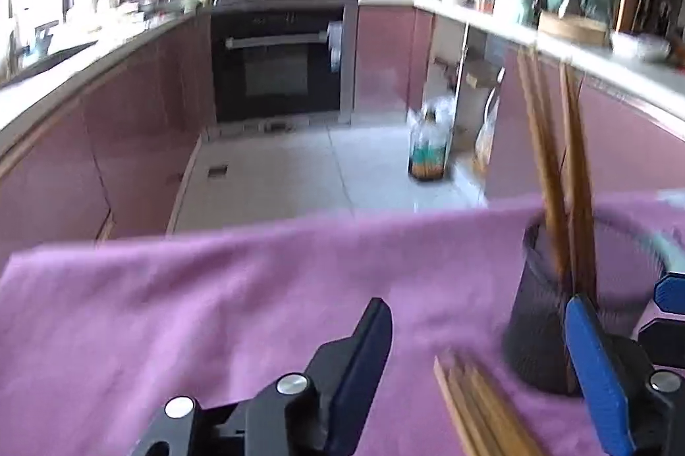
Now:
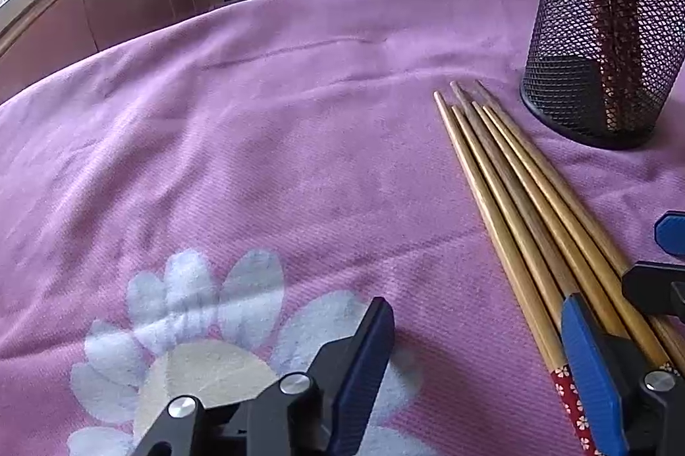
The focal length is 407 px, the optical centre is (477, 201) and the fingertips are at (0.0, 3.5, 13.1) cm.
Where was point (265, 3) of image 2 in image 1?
[279, 239]
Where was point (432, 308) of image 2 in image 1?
out of view
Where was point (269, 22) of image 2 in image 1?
[284, 262]
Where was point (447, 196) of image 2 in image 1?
[448, 450]
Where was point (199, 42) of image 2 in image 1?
[222, 270]
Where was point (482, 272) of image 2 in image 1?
out of view
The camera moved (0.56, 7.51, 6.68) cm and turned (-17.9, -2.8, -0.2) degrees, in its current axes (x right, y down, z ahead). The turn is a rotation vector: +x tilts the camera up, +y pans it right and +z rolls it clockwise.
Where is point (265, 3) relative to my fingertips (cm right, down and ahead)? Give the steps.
Match in image 1: (279, 239)
Lens distortion: too large to triangulate
Depth ≈ 23.4 cm
Right of the camera ≈ -15.0 cm
Down from the camera ≈ -14.0 cm
From the fingertips = (right, down, depth) − fingertips = (-15.0, -14.0, 23.4) − (0.0, 3.5, 13.1) = (-15.0, -17.5, 10.3) cm
If I closed now, would that point be between the fingertips? no
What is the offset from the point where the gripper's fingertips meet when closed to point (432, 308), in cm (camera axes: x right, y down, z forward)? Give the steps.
Match in image 1: out of view, so can't triangulate
Depth ≈ 12.6 cm
Right of the camera = (x − centre x) × depth ÷ focal length = (432 − 477) × 12.6 ÷ 407 = -1.4 cm
Down from the camera = (y − centre y) × depth ÷ focal length = (308 − 201) × 12.6 ÷ 407 = 3.3 cm
From the fingertips = (right, down, depth) − fingertips = (-1.4, 3.3, 12.6) − (0.0, 3.5, 13.1) = (-1.4, -0.2, -0.5) cm
If I closed now, would that point be between the fingertips? yes
